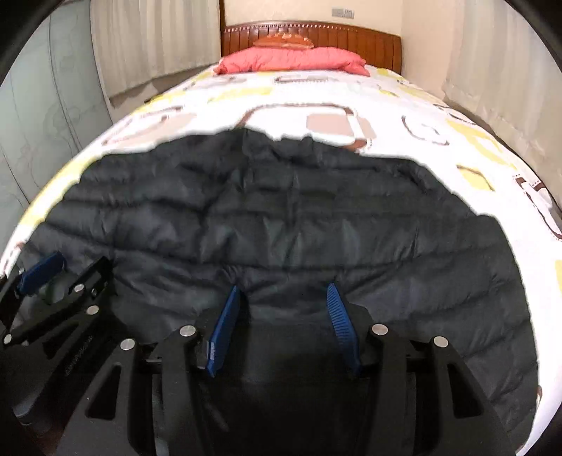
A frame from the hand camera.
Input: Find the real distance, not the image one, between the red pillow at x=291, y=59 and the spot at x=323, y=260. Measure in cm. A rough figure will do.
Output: 120
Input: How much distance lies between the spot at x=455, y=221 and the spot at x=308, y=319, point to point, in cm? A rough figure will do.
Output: 14
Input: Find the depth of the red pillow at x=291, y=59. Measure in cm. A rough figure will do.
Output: 86
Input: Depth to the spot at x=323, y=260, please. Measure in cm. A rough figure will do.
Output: 12
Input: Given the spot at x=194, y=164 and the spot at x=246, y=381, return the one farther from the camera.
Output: spot at x=194, y=164
